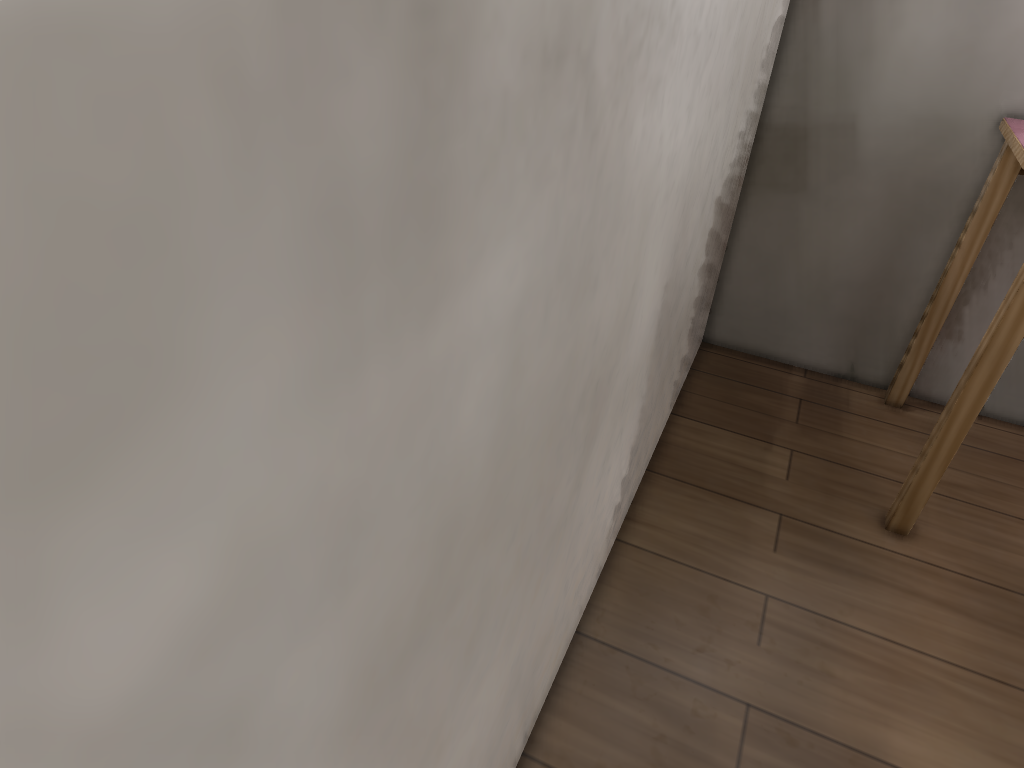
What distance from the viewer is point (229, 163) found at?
182 mm

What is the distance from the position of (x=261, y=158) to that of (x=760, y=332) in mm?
1939

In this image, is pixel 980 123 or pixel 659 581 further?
pixel 980 123

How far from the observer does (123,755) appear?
8.30 inches

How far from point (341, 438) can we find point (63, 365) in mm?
129

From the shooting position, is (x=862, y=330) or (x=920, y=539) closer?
(x=920, y=539)

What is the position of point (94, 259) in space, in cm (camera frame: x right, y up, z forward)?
(-9.6, 2.9, 15.4)

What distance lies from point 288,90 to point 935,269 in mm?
1875

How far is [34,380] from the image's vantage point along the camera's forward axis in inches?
5.88

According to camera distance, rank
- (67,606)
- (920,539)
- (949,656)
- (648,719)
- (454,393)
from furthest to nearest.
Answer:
(920,539)
(949,656)
(648,719)
(454,393)
(67,606)

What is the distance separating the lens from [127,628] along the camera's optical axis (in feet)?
0.646

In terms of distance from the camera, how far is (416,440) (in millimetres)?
345

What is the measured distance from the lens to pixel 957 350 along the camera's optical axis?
1755mm

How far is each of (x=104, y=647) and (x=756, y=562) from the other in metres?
1.348

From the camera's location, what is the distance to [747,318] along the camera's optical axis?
1.951 metres

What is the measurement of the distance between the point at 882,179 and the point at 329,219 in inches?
69.02

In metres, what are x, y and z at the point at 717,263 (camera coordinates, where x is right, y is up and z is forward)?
(0.540, 0.316, 1.755)

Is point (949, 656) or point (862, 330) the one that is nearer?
point (949, 656)

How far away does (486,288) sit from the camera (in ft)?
1.223

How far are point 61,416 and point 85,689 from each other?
86mm

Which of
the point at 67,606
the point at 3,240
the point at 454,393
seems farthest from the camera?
the point at 454,393

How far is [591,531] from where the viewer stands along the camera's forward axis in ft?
3.374

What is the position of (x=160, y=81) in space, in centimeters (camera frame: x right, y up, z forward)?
(-8.2, 7.1, 15.7)
